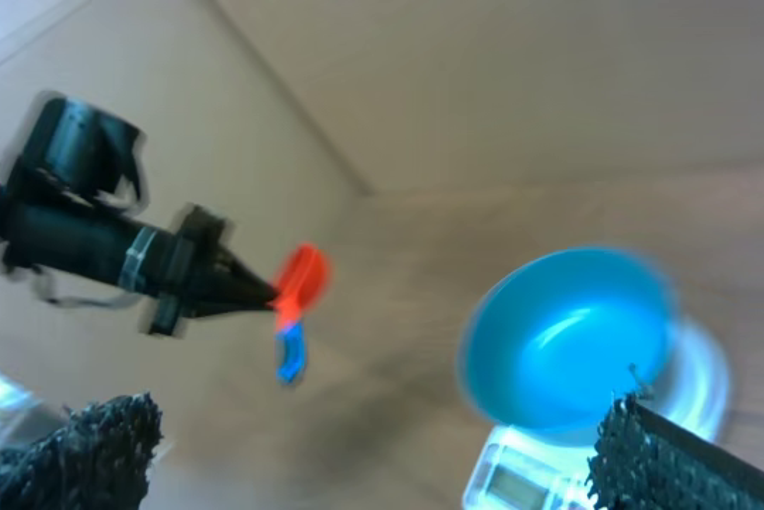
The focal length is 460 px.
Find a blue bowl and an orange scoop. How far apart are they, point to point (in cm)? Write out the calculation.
Blue bowl: at (573, 318), depth: about 42.2 cm
Orange scoop: at (303, 278), depth: about 39.8 cm
Difference in the image plane: about 24.7 cm
Depth difference = 42.2 - 39.8 = 2.4 cm
Straight-line distance = sqrt(difference in the image plane^2 + depth difference^2) = sqrt(24.7^2 + 2.4^2) = 24.8 cm
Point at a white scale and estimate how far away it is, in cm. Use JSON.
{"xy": [529, 475], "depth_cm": 37.5}
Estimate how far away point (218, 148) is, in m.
0.93
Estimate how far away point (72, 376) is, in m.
0.86
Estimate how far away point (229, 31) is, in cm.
90.3
